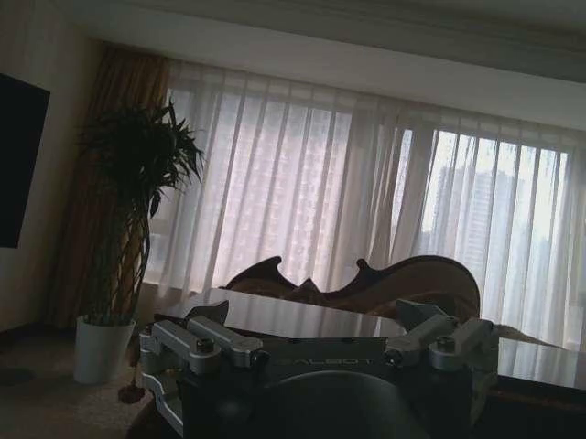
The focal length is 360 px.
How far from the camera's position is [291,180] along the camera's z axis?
116.10 inches

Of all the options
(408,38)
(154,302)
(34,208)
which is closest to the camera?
(408,38)

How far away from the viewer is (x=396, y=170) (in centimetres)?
296.6

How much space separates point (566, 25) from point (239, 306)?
237.4 cm

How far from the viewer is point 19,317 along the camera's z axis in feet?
8.164

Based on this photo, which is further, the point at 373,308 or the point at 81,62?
the point at 81,62

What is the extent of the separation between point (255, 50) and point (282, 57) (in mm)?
184

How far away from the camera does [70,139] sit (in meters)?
2.658

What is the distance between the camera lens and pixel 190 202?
115.36 inches

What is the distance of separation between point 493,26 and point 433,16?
35.4 cm

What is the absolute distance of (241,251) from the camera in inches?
114.63

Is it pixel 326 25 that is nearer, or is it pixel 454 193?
pixel 326 25

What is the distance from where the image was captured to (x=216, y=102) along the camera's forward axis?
2.975 m

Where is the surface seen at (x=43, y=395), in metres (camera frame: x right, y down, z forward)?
(-1.295, 0.882, 1.837)

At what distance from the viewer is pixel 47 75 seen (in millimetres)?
2304

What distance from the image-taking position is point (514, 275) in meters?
2.922

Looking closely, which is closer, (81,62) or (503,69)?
(503,69)

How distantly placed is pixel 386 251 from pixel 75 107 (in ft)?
8.574

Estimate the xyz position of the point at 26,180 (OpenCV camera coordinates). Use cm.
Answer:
(-152.1, -24.7, 201.7)

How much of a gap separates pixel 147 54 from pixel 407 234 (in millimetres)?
2547

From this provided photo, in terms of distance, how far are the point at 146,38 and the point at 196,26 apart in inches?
21.38

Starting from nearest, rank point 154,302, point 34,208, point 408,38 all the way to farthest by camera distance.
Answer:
point 408,38
point 34,208
point 154,302

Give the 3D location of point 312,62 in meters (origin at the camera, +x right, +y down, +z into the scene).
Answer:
(0.119, -1.109, 2.459)
